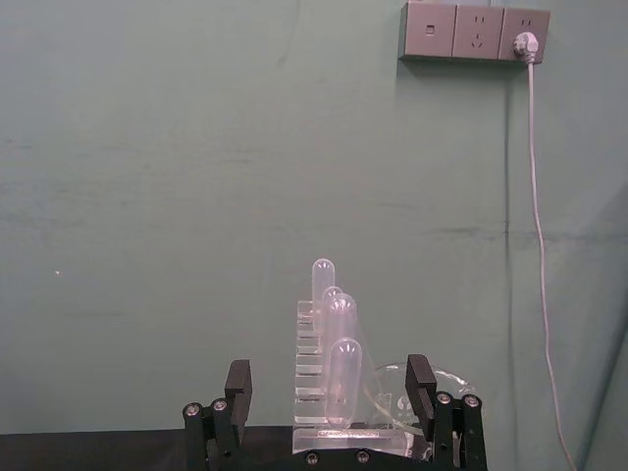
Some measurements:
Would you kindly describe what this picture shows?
A black two-fingered gripper faces a clear plastic rack holding translucent round-ended items, with a round transparent object beside it and a wall-mounted socket strip with a plugged-in cable above.

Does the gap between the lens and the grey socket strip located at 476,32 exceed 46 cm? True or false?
true

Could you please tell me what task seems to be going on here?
Handling clear plastic labware

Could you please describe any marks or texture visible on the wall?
The plain wall has faint, dark horizontal smudges and scuffs.

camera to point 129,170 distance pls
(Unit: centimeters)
69.7

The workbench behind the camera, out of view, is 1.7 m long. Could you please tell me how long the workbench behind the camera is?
The workbench behind the camera is 1.7 m long.

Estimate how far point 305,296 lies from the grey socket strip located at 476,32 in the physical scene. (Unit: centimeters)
57.2

